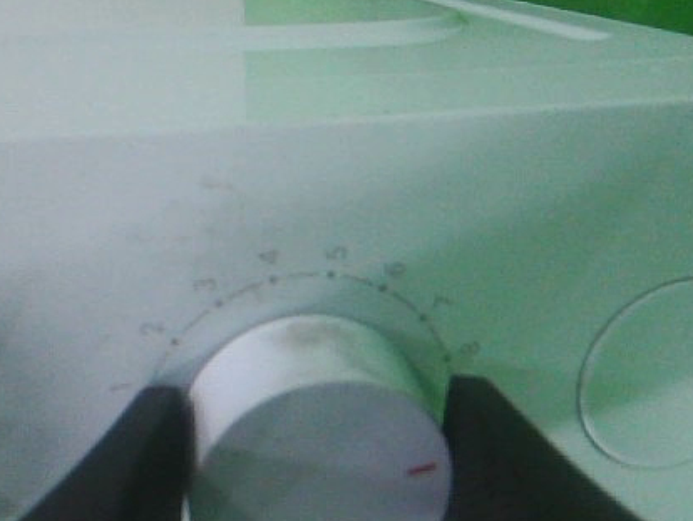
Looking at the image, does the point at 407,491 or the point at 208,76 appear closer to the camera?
the point at 407,491

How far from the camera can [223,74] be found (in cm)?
13.7

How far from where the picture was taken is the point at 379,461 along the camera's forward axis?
0.109 meters

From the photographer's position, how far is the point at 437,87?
12.8 cm

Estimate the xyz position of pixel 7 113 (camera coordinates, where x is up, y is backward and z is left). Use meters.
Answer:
(0.020, -0.111, 0.046)

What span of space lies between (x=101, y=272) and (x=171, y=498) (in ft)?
0.099

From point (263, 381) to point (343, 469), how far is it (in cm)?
1.6

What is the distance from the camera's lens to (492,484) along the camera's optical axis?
0.096 m

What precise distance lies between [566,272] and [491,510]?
4.9cm

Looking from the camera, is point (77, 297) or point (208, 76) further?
point (208, 76)

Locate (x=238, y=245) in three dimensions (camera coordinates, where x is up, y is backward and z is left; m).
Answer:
(0.002, -0.111, 0.014)

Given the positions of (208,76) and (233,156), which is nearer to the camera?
(233,156)

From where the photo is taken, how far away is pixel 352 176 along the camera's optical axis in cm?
11.2

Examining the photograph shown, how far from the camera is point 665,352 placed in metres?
0.138

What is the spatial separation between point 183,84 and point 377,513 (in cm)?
7.0

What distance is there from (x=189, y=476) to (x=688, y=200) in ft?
0.271

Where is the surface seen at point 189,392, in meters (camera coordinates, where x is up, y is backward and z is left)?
(-0.019, -0.117, 0.022)

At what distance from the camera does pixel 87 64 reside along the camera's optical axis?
144 mm

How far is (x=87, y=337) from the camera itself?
0.111 meters

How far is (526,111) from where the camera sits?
0.386ft

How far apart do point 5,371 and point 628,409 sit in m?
0.097
